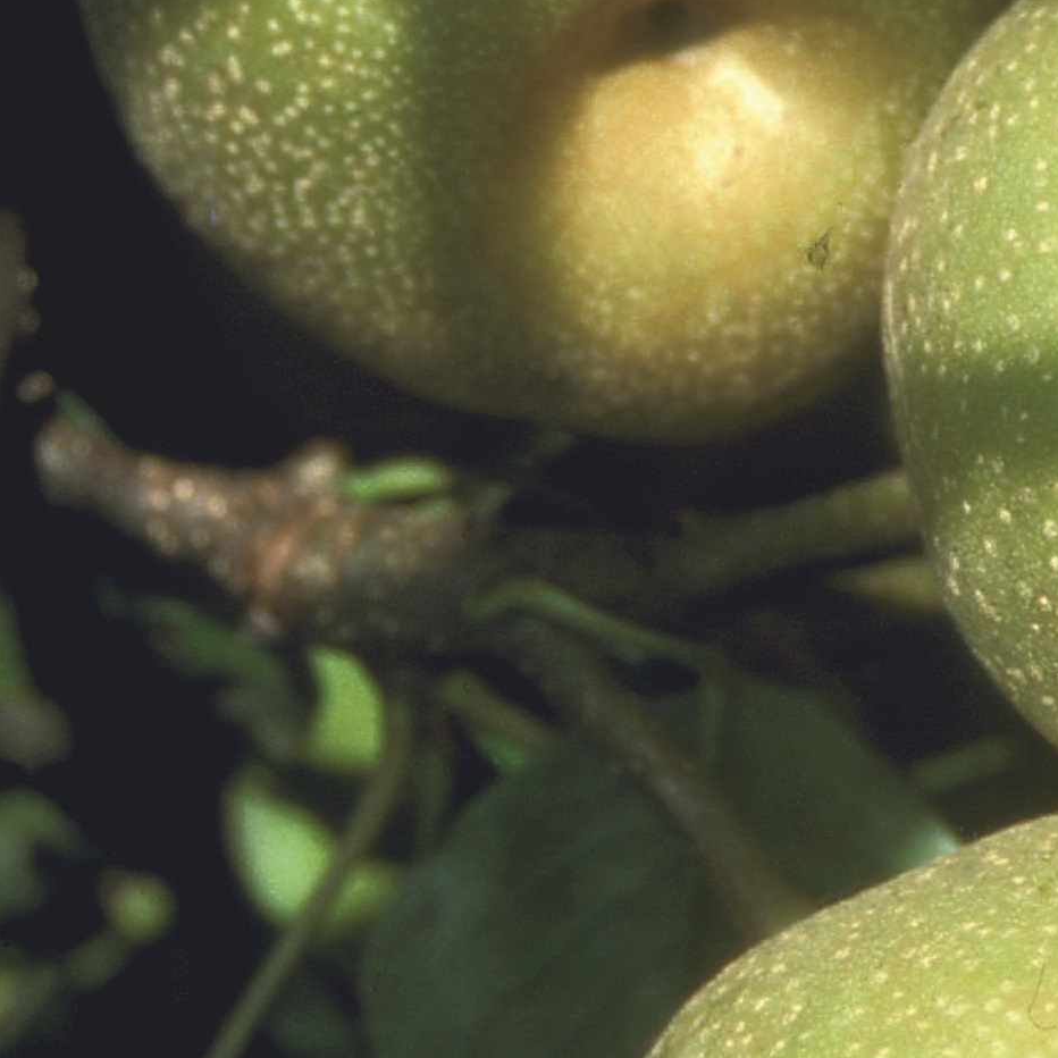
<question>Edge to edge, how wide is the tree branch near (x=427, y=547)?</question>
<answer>Around 0.5 in, I'd say.</answer>
